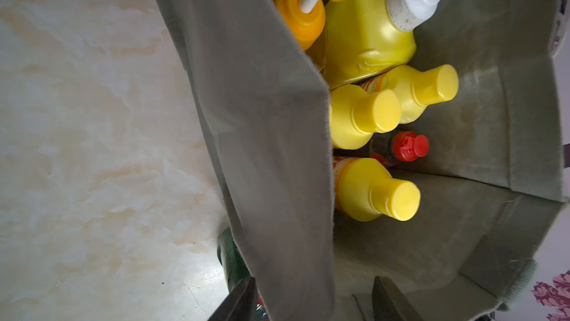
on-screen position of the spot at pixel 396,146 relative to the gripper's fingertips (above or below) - above
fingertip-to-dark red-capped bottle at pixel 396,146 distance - 18.2 centimetres
